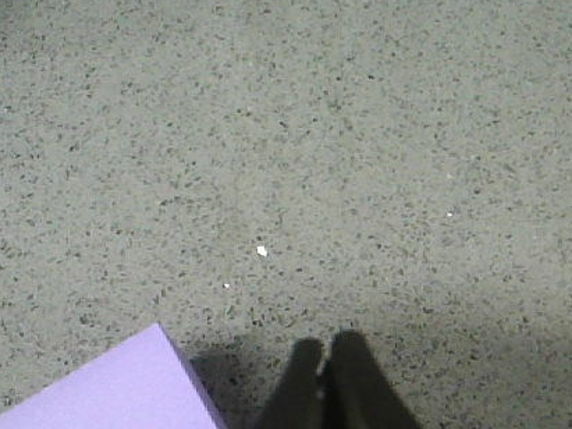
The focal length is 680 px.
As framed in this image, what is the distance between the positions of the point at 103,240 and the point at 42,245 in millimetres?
25

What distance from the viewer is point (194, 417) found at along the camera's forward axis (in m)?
0.21

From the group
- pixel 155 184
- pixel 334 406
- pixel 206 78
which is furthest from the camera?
pixel 206 78

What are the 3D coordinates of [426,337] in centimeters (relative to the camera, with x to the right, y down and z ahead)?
(5.7, 5.0, 27.8)

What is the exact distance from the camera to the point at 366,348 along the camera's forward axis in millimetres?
106

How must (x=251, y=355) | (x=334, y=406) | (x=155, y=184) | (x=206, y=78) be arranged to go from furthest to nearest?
(x=206, y=78)
(x=155, y=184)
(x=251, y=355)
(x=334, y=406)

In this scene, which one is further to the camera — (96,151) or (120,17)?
(120,17)

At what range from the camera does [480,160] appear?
12.13 inches

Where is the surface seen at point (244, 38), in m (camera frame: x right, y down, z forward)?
(-0.021, -0.087, 0.339)

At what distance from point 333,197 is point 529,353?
0.343 feet

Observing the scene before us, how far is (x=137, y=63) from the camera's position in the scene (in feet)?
1.10

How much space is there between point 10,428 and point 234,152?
5.86 inches

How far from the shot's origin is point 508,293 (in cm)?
28.3

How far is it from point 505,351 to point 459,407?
0.098ft

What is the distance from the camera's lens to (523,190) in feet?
0.99

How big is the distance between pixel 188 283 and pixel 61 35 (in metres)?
0.14

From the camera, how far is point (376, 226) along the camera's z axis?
0.30 meters

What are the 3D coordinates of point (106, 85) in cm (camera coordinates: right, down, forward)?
(-8.5, -6.1, 33.1)

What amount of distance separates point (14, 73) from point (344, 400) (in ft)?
0.96

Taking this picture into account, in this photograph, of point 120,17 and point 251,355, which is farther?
point 120,17

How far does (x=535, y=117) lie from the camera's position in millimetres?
316

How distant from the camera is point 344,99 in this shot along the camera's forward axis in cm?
32.3

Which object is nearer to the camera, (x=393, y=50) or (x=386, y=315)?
(x=386, y=315)
